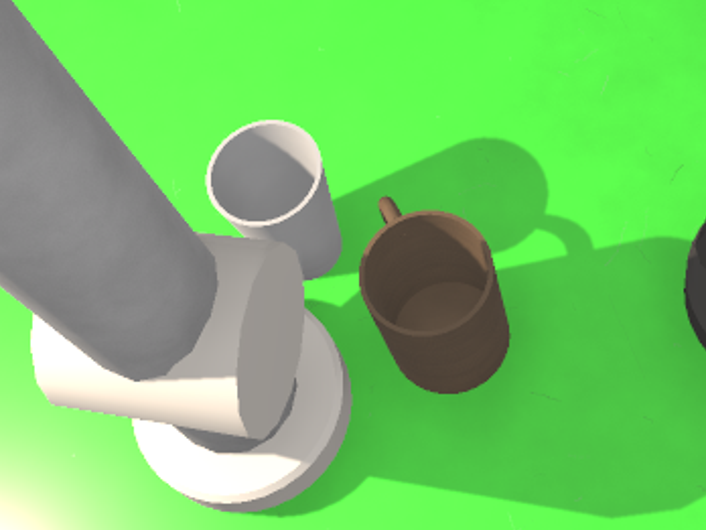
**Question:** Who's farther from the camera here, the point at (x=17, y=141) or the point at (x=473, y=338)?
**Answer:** The point at (x=473, y=338).

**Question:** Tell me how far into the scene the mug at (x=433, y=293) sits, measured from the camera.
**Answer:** 0.805 m.

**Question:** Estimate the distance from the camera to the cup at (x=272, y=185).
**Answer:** 0.810 m.

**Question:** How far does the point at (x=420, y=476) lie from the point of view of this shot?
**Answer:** 0.763 m.

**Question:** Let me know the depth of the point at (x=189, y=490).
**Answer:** 0.753 m.

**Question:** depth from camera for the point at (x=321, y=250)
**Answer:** 0.796 m.

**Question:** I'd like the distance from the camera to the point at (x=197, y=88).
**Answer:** 0.914 m.

